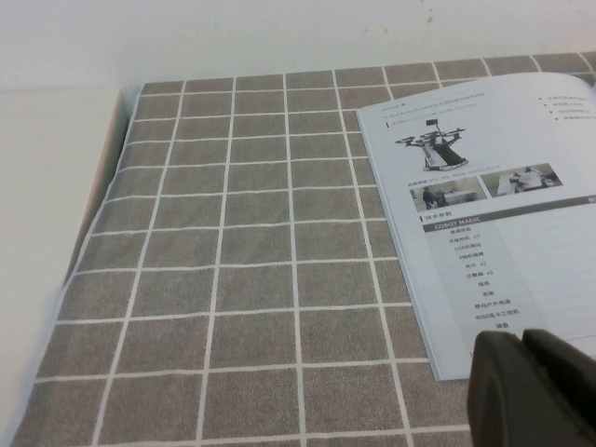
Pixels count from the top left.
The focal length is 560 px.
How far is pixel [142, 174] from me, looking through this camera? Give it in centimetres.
44.0
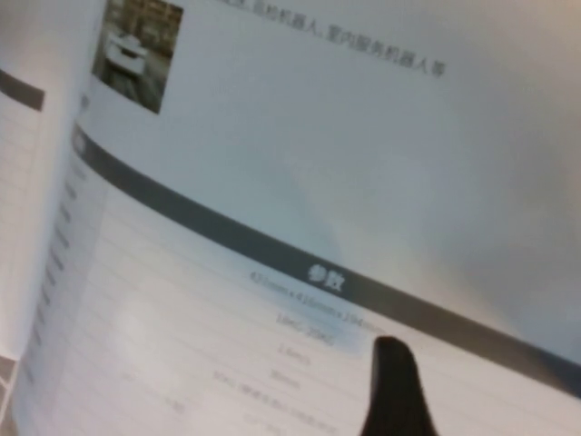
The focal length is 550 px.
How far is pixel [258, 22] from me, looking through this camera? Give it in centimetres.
13.1
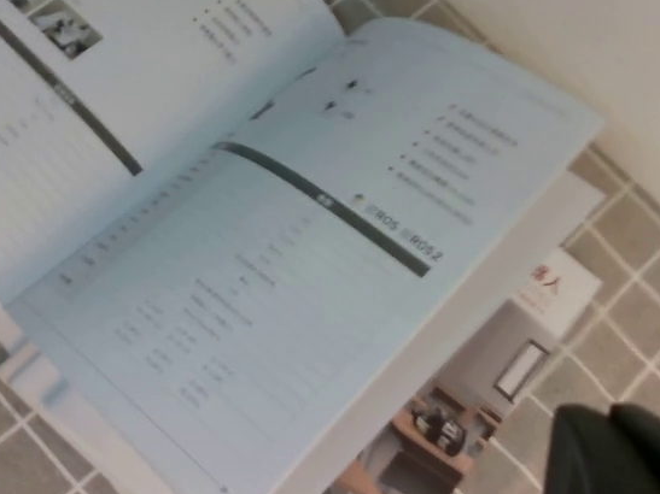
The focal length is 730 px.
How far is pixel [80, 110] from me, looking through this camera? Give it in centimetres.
46.2
